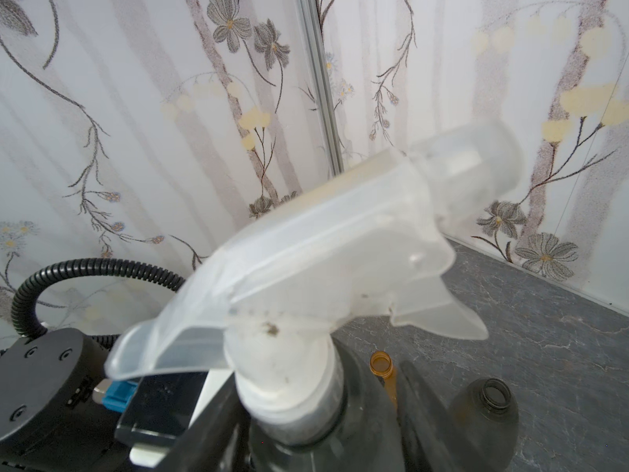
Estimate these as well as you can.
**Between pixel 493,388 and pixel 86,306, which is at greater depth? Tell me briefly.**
The more distant is pixel 86,306.

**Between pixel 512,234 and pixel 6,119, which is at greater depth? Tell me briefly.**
The more distant is pixel 512,234.

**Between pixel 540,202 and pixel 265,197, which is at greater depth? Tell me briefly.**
The more distant is pixel 265,197.

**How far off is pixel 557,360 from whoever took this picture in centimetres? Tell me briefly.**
Depth: 43.2 centimetres.

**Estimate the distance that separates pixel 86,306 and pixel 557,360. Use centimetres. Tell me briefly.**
About 92.2 centimetres, straight-line.

